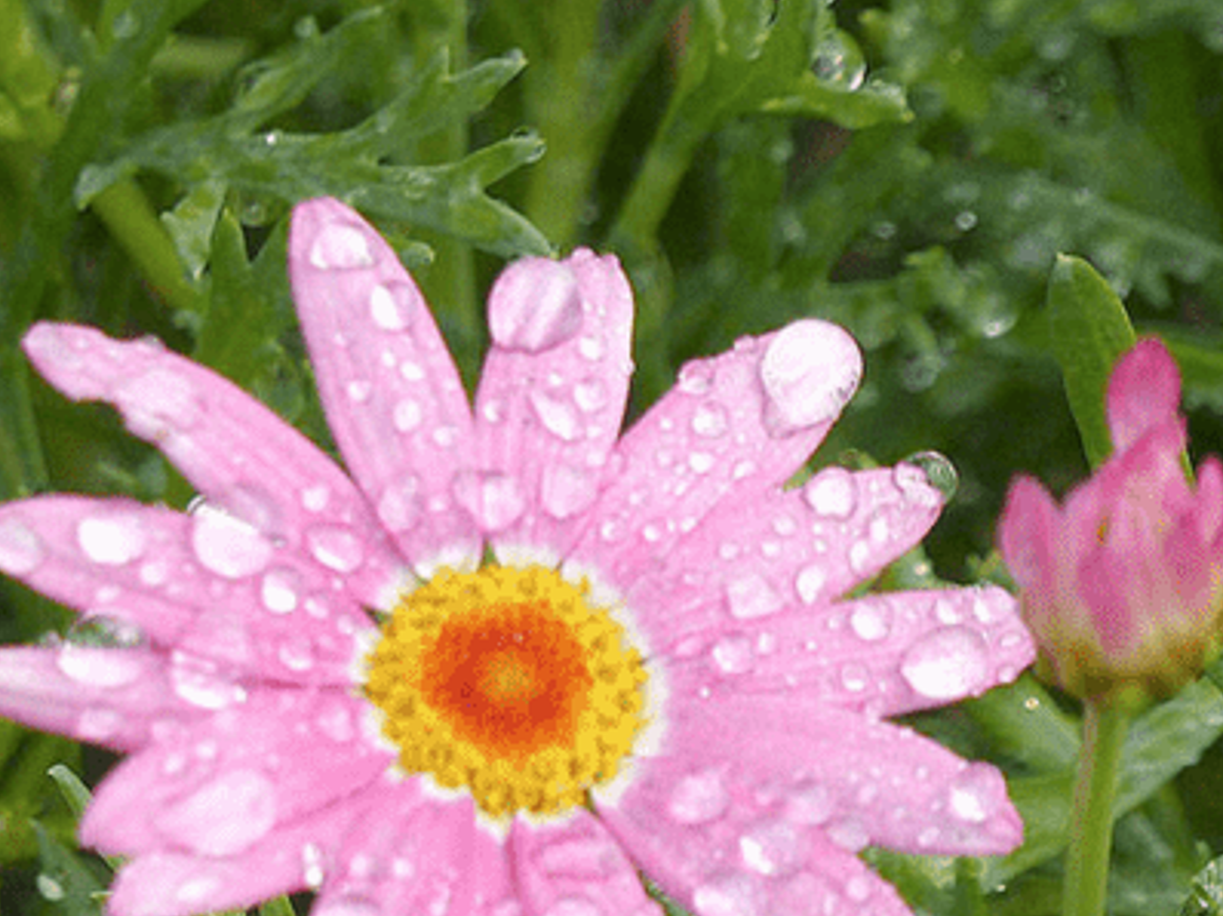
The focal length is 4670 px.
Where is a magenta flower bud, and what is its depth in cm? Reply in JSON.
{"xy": [1129, 551], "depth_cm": 21.1}
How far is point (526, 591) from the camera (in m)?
0.234
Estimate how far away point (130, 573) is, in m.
0.218
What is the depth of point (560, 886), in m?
0.223
